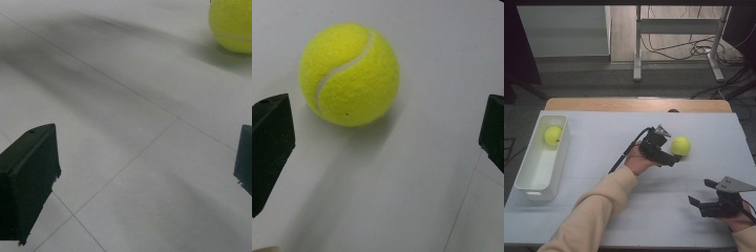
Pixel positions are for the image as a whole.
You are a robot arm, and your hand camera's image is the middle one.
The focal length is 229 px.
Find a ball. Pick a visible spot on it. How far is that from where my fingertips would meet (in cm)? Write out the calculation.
Where the fingertips would meet: pixel (382, 116), depth ≈ 10.8 cm
Ball: pixel (350, 73), depth ≈ 12.4 cm
Ahead = object depth - fingertip depth = 12.4 - 10.8 = 1.6 cm
Right of the fingertips ≈ -1.7 cm
Down from the fingertips ≈ -2.4 cm
Distance = √(ahead² + right² + down²) = √(1.6² + (-1.7)² + (-2.4)²) = 3.3 cm
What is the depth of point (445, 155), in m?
0.17
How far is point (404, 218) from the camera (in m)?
0.15
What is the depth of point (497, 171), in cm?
17.4
